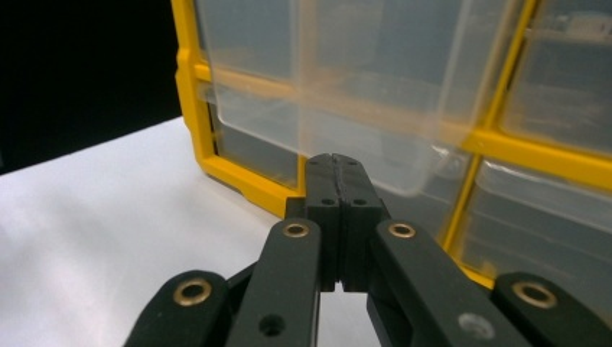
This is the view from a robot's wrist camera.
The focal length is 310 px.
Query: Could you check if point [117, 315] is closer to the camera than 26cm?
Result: yes
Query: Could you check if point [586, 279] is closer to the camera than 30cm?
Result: yes
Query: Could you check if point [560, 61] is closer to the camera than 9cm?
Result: no
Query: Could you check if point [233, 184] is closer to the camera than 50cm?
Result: yes
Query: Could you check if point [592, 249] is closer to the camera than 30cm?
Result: yes
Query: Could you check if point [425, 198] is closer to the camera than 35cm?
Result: yes
